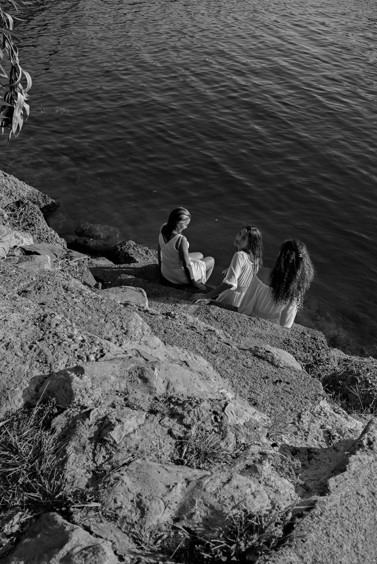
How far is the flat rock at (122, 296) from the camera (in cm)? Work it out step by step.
Opposite edges: (97, 292), (147, 298)
Real size: about 46.7 cm
Apparent size = sqrt((147 - 97)^2 + (298 - 292)^2) = 50 px
Focal length: about 550 px
Distance from the camera = focal length * real size / apparent size = 550 * 46.7 / 50 = 513.7 cm
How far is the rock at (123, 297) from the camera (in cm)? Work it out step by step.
Opposite edges: (97, 294), (148, 300)
Real size: about 47.0 cm
Apparent size = sqrt((148 - 97)^2 + (300 - 294)^2) = 51 px
Distance from the camera = focal length * real size / apparent size = 550 * 47.0 / 51 = 506.9 cm
